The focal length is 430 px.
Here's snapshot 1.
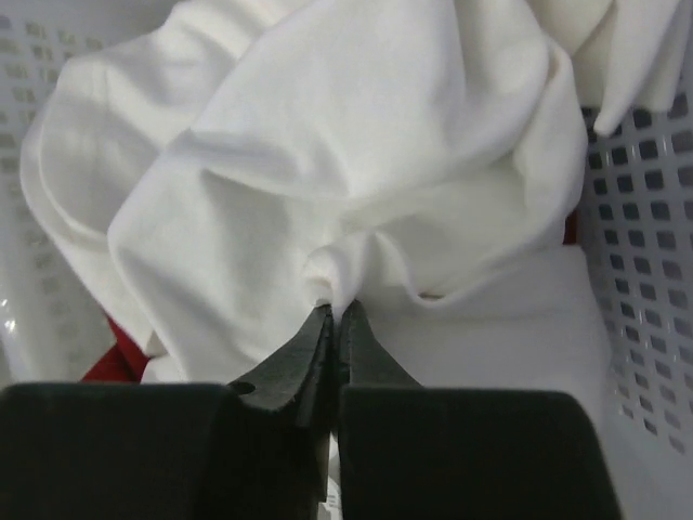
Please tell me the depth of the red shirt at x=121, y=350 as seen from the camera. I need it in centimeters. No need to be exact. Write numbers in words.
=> Nineteen centimetres.
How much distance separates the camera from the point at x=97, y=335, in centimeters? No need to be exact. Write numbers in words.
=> Nineteen centimetres.
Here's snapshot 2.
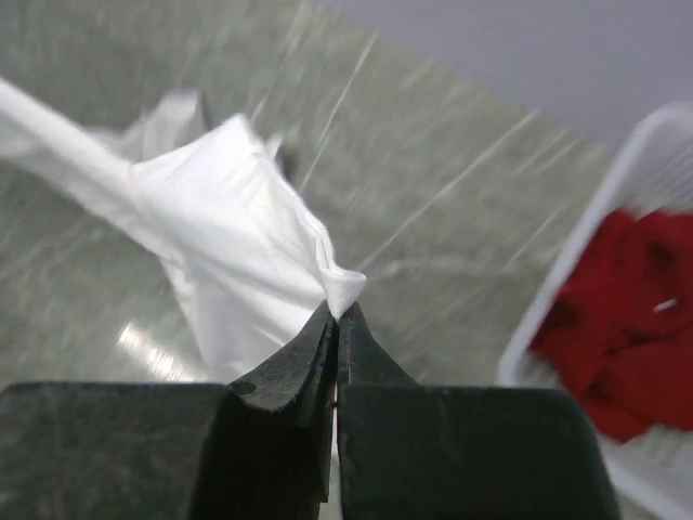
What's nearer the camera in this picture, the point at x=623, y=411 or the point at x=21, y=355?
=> The point at x=623, y=411.
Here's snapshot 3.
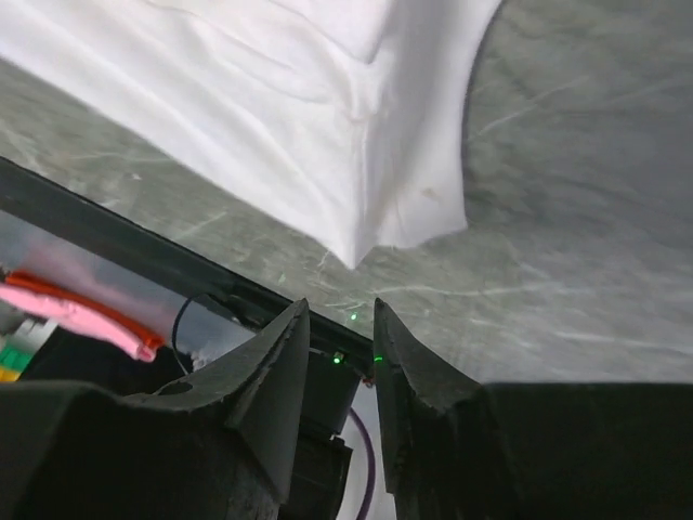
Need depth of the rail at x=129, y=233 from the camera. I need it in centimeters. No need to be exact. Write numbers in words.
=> Thirty-one centimetres.
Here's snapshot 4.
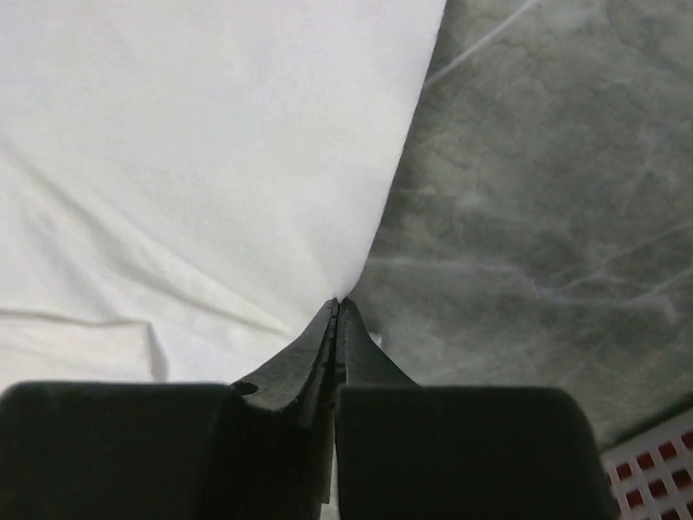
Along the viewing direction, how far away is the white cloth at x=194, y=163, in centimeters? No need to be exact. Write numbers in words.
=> Fifteen centimetres.
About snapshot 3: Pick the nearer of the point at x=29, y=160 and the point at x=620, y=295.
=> The point at x=620, y=295.
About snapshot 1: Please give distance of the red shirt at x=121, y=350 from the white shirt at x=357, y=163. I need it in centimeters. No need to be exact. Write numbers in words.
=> Thirteen centimetres.
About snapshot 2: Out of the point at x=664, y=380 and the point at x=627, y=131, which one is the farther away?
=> The point at x=627, y=131.
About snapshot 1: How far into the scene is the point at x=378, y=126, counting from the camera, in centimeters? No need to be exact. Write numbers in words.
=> Thirteen centimetres.
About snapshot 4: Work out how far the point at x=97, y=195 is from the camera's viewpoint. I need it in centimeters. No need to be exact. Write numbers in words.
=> Fifteen centimetres.
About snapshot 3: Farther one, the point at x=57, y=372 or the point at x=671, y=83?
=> The point at x=57, y=372.
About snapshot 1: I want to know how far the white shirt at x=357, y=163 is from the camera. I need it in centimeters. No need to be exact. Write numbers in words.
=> Fourteen centimetres.
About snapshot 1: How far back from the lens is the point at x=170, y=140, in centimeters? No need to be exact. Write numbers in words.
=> Seventeen centimetres.
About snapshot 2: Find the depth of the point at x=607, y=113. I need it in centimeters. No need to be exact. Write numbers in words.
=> Forty-eight centimetres.
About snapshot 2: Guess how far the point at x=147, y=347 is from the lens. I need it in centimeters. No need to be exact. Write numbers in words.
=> Fifty centimetres.
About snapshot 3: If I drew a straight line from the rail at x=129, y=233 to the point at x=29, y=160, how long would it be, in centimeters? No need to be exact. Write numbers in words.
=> Seven centimetres.
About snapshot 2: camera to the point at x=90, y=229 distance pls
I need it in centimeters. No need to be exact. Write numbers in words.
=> Fifty-five centimetres.
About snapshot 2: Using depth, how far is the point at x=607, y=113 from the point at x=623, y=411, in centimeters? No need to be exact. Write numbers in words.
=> Thirty-two centimetres.
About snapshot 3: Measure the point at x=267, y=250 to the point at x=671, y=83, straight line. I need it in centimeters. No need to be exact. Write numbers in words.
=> Twenty-one centimetres.
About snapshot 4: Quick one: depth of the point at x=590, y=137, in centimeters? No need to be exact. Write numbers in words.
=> Thirteen centimetres.
